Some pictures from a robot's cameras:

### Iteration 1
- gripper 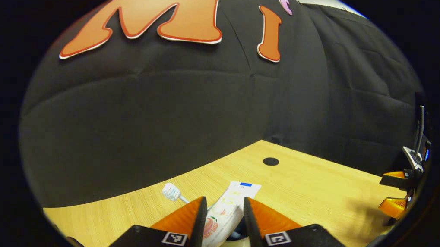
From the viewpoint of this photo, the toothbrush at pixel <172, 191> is 0.13 m away.
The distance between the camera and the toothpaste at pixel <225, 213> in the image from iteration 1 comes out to 0.13 m.
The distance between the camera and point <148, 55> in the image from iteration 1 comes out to 0.22 m.

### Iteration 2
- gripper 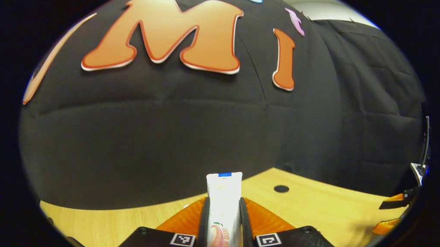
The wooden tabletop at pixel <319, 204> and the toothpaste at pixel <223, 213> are 0.38 m apart.
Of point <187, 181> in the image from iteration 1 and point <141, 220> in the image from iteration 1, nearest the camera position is point <141, 220> in the image from iteration 1.
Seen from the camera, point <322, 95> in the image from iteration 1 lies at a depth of 0.68 m.
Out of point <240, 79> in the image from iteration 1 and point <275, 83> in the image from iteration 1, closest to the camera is point <240, 79> in the image from iteration 1.
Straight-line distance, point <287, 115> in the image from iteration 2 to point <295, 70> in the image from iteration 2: 0.24 m.
